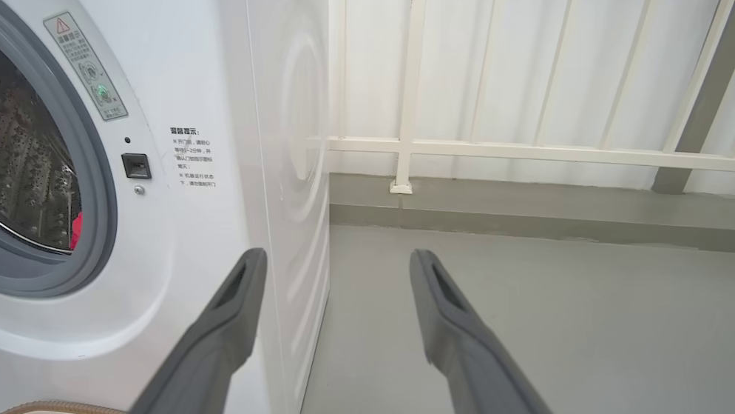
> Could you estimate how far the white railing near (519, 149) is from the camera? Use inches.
Approx. 49.5 inches
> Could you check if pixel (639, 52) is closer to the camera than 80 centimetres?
No
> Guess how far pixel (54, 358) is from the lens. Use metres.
Approx. 0.389 metres
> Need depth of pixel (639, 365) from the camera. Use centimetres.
Approx. 75.4 centimetres
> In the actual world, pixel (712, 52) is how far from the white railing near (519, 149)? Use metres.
Approx. 0.542 metres
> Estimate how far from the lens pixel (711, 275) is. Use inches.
Approx. 41.6 inches
